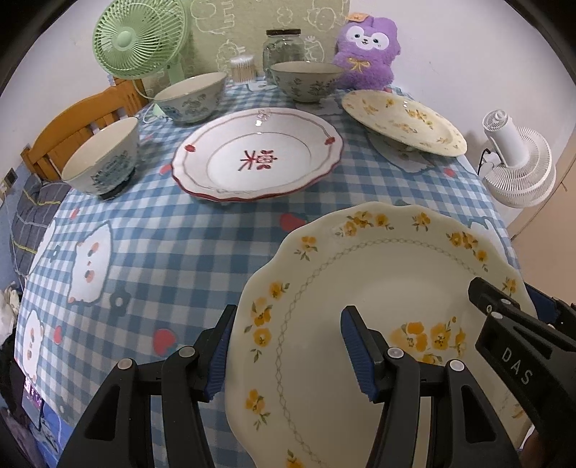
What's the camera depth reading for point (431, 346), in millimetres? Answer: 120 millimeters
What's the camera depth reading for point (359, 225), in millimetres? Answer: 148 millimeters
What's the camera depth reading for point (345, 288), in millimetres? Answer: 141 millimeters
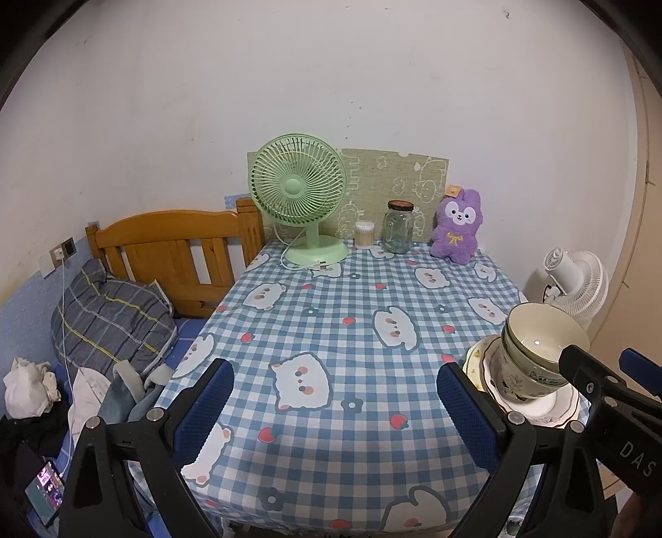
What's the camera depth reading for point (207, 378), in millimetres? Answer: 88 millimeters
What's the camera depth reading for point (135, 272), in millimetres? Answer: 879 millimeters
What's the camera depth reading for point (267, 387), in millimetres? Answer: 331 millimeters
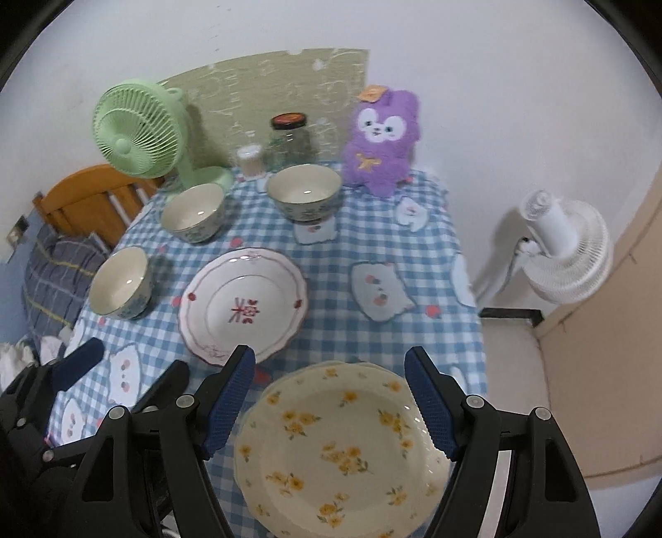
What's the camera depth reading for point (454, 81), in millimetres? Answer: 345 millimeters
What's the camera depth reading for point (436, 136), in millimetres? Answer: 462 millimeters
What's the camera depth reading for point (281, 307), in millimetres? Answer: 330 millimeters
